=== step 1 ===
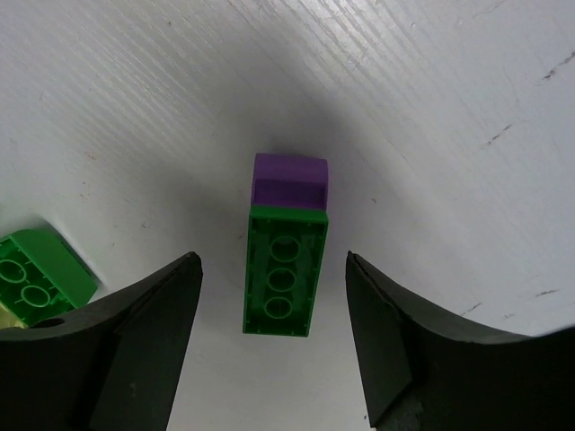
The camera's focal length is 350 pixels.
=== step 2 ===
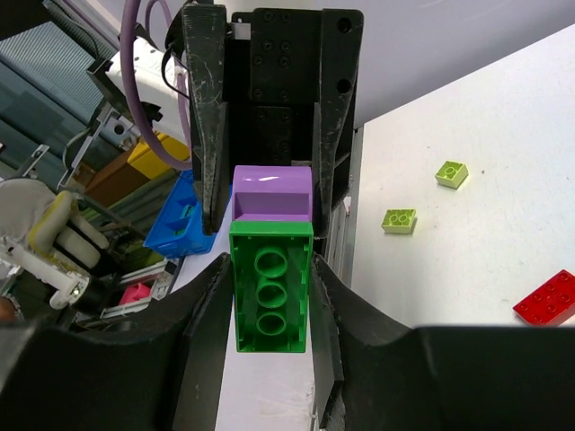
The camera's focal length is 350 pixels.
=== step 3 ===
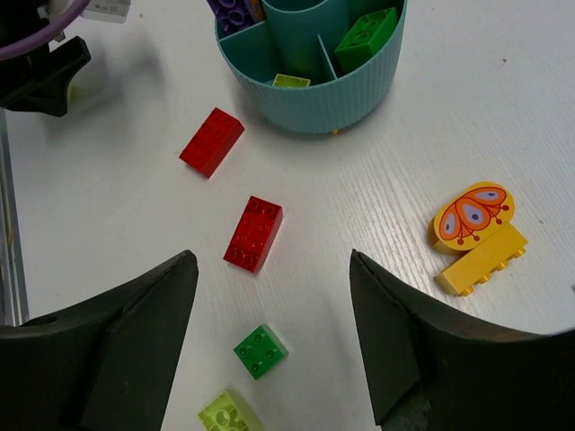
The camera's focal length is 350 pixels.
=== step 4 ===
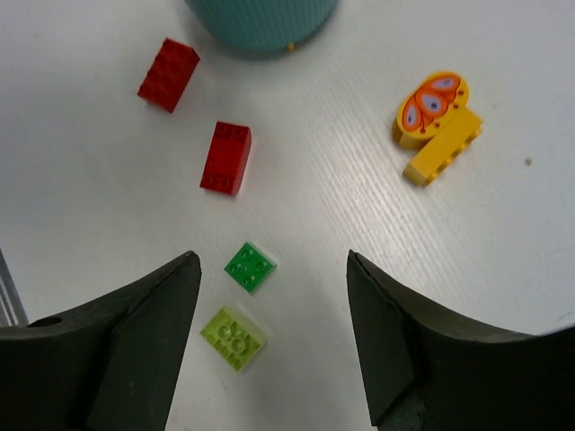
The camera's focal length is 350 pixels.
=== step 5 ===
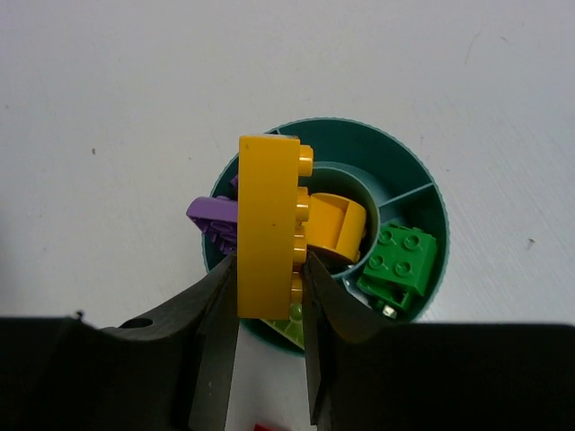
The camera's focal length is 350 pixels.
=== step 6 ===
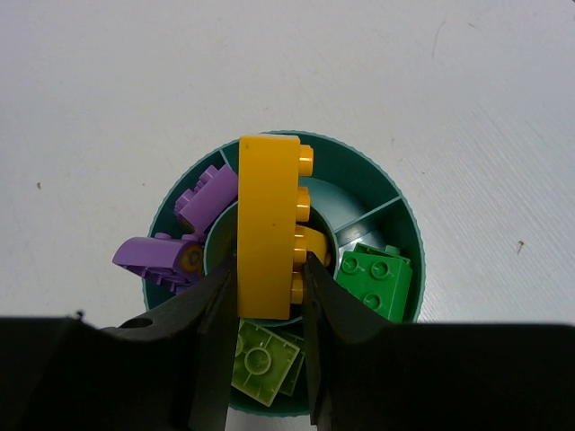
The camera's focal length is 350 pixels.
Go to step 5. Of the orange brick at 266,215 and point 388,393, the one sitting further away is the orange brick at 266,215.
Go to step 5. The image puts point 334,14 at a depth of 354 mm.
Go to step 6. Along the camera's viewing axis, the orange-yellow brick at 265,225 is 117 mm out.
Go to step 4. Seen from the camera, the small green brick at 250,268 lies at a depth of 301 mm.
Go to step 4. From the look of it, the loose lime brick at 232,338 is 296 mm from the camera.
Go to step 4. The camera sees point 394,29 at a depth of 323 mm.
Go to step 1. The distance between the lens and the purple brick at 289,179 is 146 mm.
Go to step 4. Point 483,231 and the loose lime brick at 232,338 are 230 mm apart.
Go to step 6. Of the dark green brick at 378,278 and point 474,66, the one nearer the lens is the dark green brick at 378,278.
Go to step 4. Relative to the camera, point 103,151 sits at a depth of 357 mm.
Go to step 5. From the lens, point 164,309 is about 86 mm away.
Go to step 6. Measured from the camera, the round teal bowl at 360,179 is 211 mm away.
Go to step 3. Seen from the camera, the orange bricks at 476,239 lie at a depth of 261 mm.
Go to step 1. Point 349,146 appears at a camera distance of 158 mm.
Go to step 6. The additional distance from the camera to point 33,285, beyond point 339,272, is 119 mm.
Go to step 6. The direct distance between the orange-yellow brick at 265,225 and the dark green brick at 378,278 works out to 74 mm.
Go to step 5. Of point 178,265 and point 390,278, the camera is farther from point 178,265.
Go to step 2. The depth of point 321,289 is 101 mm.
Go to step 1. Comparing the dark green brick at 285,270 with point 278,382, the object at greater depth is point 278,382.
